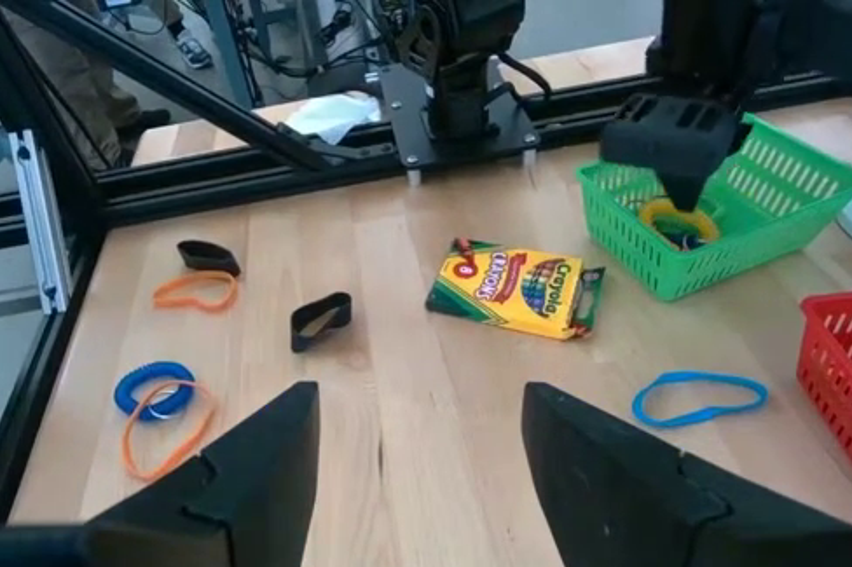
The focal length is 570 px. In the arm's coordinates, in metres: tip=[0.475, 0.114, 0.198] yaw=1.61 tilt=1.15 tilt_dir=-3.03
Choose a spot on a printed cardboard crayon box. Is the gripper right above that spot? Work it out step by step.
Printed cardboard crayon box: pixel (526, 290)
Spot straight below the gripper: below the picture
Gap right in the picture: about 0.066 m
Gap up in the picture: about 0.229 m
Picture right, in the arm's axes = (cos(yaw), sin(yaw)) = (cos(1.61), sin(1.61)) = (-0.039, 0.999)
Picture up, in the arm's axes = (-sin(yaw), cos(yaw)) = (-0.999, -0.039)
Move = gap right * picture right + gap up * picture up = 0.066 * (-0.039, 0.999) + 0.229 * (-0.999, -0.039) = (-0.231, 0.057) m
Goal = tip + move = (0.475, 0.114) + (-0.231, 0.057) = (0.244, 0.171) m
Length of the move = sqrt((-0.231)^2 + 0.057^2) = 0.238 m
Lined up (within 0.02 m)? 0.238 >= 0.02, so no
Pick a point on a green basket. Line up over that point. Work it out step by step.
Green basket: pixel (779, 191)
Spot straight below the gripper: below the picture
Gap right in the picture: about 0.263 m
Gap up in the picture: about 0.293 m
Picture right, in the arm's axes = (cos(yaw), sin(yaw)) = (cos(1.61), sin(1.61)) = (-0.039, 0.999)
Picture up, in the arm's axes = (-sin(yaw), cos(yaw)) = (-0.999, -0.039)
Move = gap right * picture right + gap up * picture up = 0.263 * (-0.039, 0.999) + 0.293 * (-0.999, -0.039) = (-0.303, 0.251) m
Goal = tip + move = (0.475, 0.114) + (-0.303, 0.251) = (0.172, 0.365) m
Length of the move = sqrt((-0.303)^2 + 0.251^2) = 0.393 m
Lined up already (within 0.02 m)? 0.393 >= 0.02, so no
